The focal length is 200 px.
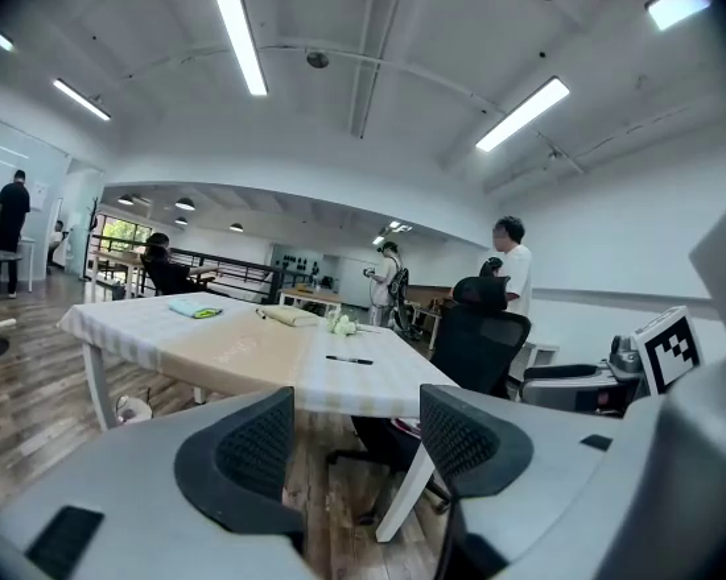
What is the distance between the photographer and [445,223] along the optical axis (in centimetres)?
317.0

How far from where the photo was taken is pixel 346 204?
2924mm

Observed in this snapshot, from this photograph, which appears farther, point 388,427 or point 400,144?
point 400,144

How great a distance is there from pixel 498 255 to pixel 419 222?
5.212 ft

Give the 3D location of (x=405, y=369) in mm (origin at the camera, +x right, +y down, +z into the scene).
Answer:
(136, 251, 597)

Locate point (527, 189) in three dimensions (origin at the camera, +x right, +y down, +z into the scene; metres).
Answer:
(2.825, -1.741, 2.680)

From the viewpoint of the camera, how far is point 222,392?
34.7cm

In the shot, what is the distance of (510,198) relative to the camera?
10.166 ft

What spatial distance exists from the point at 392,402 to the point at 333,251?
16.529 feet

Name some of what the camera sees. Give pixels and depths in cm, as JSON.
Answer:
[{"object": "pen", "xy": [349, 360], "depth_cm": 57.7}]

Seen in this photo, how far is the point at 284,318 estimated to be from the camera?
83.6 centimetres

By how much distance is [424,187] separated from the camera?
310.4 centimetres

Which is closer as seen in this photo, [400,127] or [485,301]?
[485,301]

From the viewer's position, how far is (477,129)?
7.128 feet

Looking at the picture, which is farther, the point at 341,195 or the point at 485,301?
the point at 341,195

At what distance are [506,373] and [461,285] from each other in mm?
521

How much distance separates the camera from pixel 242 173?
2644mm

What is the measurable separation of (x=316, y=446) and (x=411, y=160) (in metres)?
3.94
